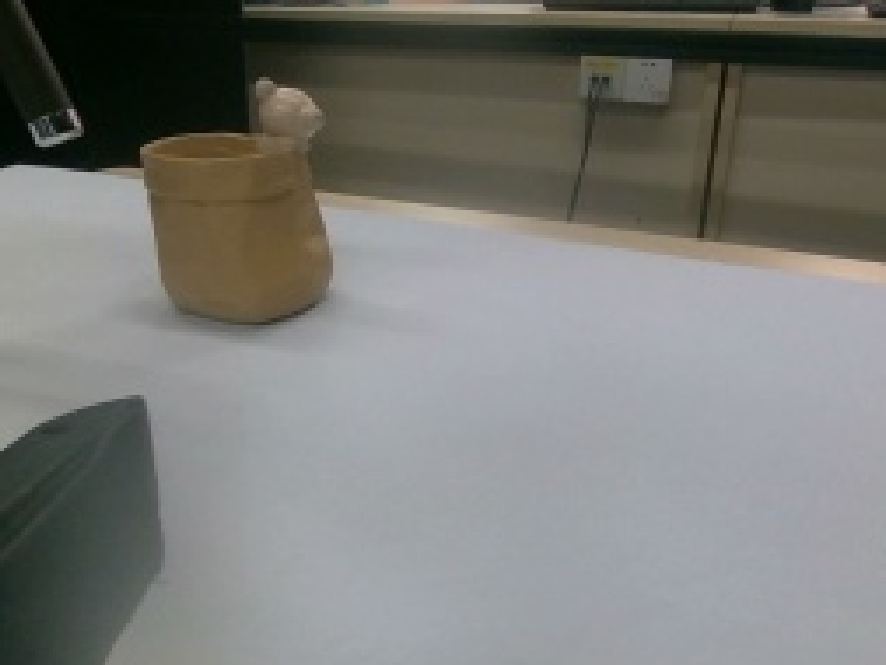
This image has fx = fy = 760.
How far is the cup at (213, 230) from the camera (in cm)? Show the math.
Real size ≈ 7.7 cm
Endpoints: (154, 240), (317, 213)
Apparent size = √((317 - 154)² + (240 - 213)²) = 165 px
Distance = focal length · real size / apparent size = 760 · 7.7 / 165 = 35.5 cm
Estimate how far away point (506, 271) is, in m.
0.423
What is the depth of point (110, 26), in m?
1.321
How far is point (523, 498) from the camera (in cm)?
24.2
